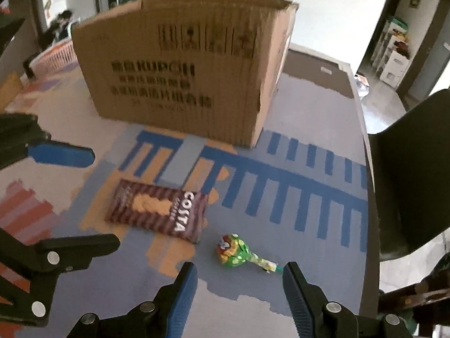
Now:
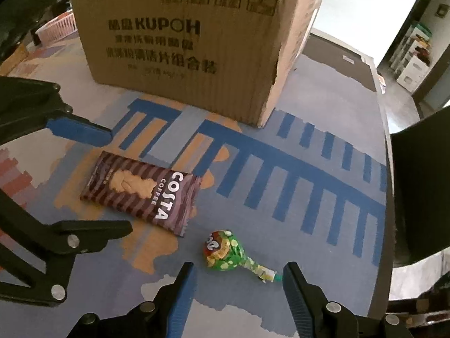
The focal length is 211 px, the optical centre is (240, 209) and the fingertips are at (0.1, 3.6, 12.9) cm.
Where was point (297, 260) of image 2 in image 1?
[295, 258]
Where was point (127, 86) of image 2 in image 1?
[132, 120]
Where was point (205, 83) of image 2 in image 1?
[202, 115]
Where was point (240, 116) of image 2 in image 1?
[234, 140]
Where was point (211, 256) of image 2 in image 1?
[224, 254]
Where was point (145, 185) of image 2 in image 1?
[163, 205]
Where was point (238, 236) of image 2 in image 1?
[243, 237]
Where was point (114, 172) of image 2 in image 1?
[134, 196]
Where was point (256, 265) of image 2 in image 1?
[260, 259]
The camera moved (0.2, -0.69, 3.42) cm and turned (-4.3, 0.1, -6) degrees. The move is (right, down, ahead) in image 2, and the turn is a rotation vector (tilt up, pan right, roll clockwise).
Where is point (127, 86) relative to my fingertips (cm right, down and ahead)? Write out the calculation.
Same point in image 1: (132, 120)
Lens distortion: too large to triangulate
Estimated depth ~ 18.1 cm
Right of the camera ~ -12.5 cm
Down from the camera ~ -13.7 cm
Offset = (right, down, depth) - fingertips = (-12.5, -13.7, 18.1) - (0.1, 3.6, 12.9) = (-12.6, -17.3, 5.2) cm
If I closed now, would that point be between the fingertips? no
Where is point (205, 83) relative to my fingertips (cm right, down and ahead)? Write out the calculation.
Same point in image 1: (202, 115)
Lens distortion: too large to triangulate
Estimated depth ~ 15.0 cm
Right of the camera ~ -2.9 cm
Down from the camera ~ -10.5 cm
Offset = (right, down, depth) - fingertips = (-2.9, -10.5, 15.0) - (0.1, 3.6, 12.9) = (-3.0, -14.1, 2.1) cm
If I closed now, would that point be between the fingertips? no
